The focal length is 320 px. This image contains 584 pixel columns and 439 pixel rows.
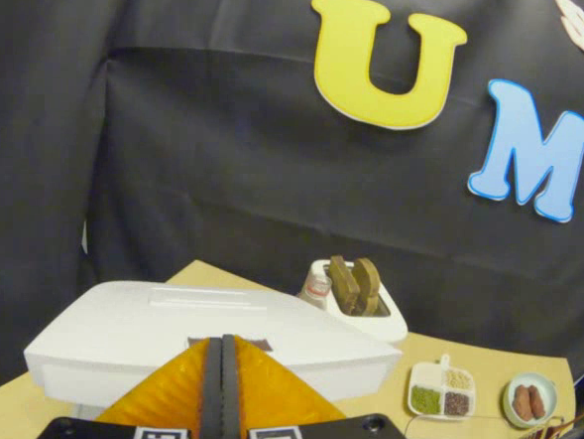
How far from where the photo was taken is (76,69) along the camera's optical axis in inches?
22.49

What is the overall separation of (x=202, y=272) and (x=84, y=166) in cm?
46.9

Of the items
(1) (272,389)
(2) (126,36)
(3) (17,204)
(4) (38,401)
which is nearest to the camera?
(1) (272,389)

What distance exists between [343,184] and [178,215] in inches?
16.79

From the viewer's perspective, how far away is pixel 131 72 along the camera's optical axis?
694 millimetres

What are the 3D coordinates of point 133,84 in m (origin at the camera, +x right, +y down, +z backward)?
(-0.413, -0.417, -0.704)

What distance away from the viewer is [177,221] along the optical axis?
2.600 ft

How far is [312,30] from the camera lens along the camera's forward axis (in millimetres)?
609

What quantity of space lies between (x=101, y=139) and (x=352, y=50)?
28.73 inches

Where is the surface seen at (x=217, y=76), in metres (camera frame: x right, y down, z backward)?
(-0.164, -0.388, -0.672)

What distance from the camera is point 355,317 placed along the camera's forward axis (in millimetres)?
458

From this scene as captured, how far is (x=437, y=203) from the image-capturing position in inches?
26.83

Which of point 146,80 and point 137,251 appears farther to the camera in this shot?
point 137,251

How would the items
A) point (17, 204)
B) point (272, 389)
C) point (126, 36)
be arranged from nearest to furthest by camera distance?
point (272, 389)
point (17, 204)
point (126, 36)

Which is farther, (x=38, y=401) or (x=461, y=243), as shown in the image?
(x=461, y=243)

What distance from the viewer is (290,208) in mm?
736

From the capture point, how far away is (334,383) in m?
0.181

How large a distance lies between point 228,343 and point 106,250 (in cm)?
91.2

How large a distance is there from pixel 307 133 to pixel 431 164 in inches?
11.60

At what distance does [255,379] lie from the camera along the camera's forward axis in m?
0.113

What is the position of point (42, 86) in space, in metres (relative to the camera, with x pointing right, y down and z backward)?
(-0.555, -0.349, -0.494)

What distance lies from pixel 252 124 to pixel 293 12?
33.8cm

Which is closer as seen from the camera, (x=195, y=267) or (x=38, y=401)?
(x=38, y=401)
